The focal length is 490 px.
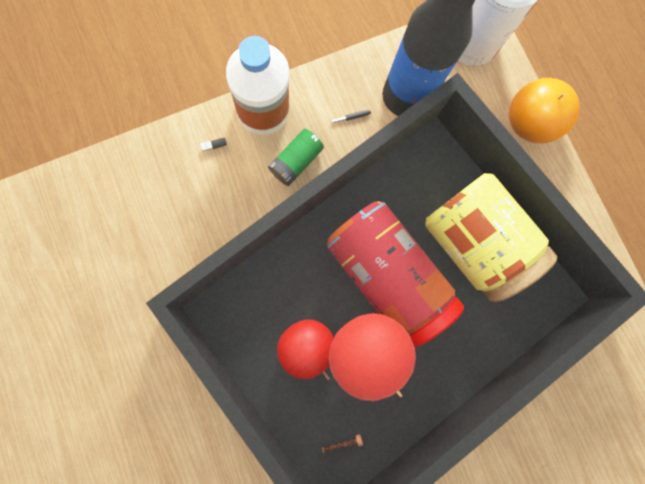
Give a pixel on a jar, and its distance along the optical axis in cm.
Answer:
(491, 239), 49.0 cm

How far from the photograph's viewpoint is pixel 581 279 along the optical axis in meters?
0.56

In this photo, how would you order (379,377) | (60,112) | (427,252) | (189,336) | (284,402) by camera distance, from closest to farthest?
(379,377) → (189,336) → (284,402) → (427,252) → (60,112)

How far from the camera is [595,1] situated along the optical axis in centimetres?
134.2

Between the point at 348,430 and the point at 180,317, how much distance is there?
0.22 meters

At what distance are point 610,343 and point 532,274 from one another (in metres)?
0.17

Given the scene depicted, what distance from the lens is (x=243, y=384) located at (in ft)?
1.76

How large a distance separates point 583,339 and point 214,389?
0.36m

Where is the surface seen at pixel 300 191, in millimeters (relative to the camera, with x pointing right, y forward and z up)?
(-22, 499, 51)

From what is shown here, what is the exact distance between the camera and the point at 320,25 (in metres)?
1.29

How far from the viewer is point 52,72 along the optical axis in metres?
1.23

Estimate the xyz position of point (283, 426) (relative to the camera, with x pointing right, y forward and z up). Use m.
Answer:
(-0.042, 0.532, -0.201)

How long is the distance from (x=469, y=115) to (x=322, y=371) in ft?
1.02

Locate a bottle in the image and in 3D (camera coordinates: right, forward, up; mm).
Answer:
(259, 85), at (-62, 481, 153)

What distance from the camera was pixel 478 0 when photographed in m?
0.51

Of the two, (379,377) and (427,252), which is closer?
(379,377)

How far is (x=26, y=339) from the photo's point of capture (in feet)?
1.75

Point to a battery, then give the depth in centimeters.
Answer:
(296, 157), 54.8 centimeters

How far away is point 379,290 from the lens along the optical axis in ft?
1.62

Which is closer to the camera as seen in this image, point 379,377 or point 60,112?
point 379,377
